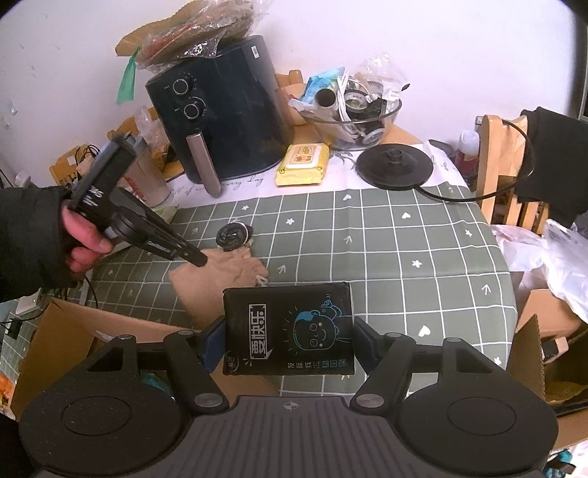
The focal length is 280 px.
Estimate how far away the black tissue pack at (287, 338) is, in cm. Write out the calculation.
Real size ~ 4.2 cm
Edge pixels: (287, 286), (288, 374)
Size in the image = sqrt((288 - 287)**2 + (374 - 286)**2) = 88 px
Depth = focal length * real size / size in the image = 280 * 4.2 / 88 = 13.4 cm
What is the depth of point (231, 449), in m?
0.04
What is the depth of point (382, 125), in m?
0.48
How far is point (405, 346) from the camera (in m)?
0.08
